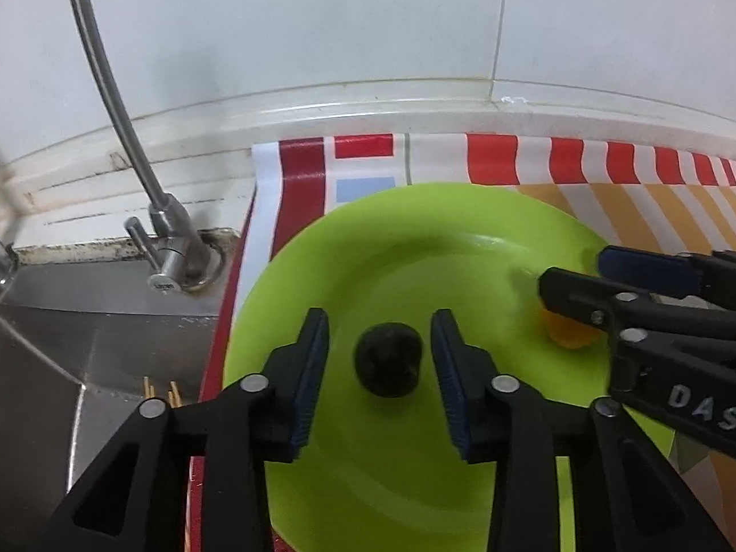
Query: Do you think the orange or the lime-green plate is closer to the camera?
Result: lime-green plate
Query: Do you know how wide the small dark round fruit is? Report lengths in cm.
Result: 2.8
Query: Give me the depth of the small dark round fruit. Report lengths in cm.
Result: 13.1
